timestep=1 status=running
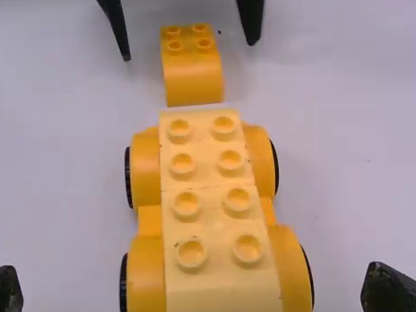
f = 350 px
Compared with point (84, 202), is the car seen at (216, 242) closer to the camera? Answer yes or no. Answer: yes
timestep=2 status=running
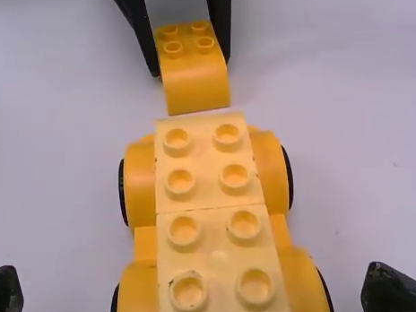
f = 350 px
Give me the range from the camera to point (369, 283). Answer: ~9.3 centimetres
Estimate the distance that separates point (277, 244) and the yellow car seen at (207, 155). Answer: ~3.5 centimetres
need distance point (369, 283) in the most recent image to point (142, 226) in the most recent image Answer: ~7.0 centimetres
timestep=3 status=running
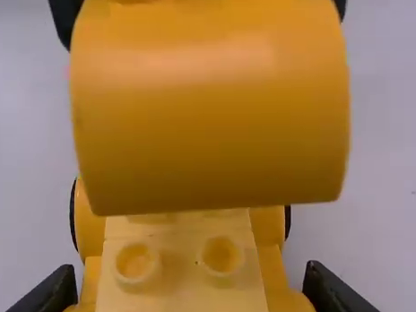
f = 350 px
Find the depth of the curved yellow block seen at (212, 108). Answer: ~4.0 centimetres
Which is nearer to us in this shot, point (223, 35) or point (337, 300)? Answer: point (223, 35)
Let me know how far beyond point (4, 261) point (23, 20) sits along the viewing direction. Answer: ~11.1 centimetres
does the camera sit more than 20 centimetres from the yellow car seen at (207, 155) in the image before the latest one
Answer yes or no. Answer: no
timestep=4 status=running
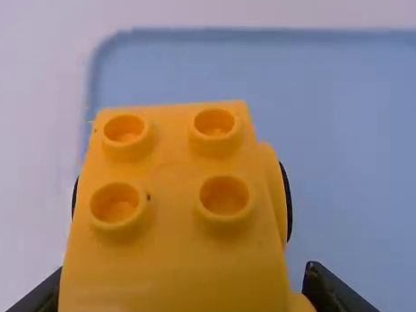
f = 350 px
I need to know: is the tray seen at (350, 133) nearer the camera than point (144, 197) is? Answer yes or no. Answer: no
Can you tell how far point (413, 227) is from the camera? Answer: ~21.4 centimetres
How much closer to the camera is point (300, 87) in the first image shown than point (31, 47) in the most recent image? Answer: 3.3 centimetres
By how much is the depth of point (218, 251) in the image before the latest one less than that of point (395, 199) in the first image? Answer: 9.1 centimetres
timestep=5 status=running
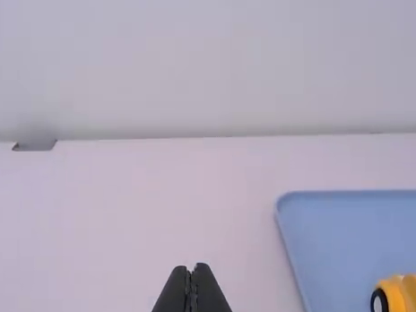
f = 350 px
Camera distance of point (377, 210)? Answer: ~42.0 centimetres
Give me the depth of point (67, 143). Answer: ~55.7 centimetres
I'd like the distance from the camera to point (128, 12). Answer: ~49.5 centimetres
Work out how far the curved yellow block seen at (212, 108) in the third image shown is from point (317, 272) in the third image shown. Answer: ~6.2 centimetres
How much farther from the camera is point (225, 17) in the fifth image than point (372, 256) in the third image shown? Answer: 39.5 centimetres
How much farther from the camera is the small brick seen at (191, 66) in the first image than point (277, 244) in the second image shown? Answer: 7.6 centimetres
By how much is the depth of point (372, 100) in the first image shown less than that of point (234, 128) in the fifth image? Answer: 39.4 centimetres
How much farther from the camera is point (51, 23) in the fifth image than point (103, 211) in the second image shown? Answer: 35.1 centimetres
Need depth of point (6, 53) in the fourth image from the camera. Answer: ~23.7 centimetres
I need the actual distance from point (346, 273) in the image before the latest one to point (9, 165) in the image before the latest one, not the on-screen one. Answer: ~20.6 centimetres
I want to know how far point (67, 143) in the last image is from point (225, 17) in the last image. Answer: ~31.2 centimetres
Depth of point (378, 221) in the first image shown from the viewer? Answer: ~15.4 centimetres
